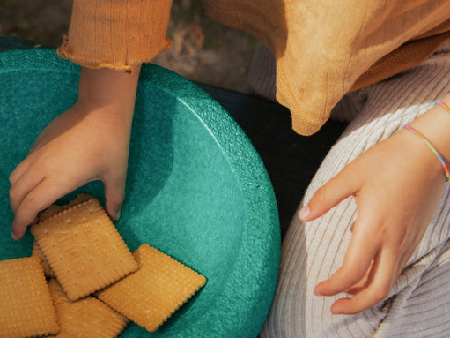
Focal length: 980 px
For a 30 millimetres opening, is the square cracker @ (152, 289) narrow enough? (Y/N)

N

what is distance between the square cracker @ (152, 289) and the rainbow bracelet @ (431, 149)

198 millimetres

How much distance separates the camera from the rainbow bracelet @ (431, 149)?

606 millimetres

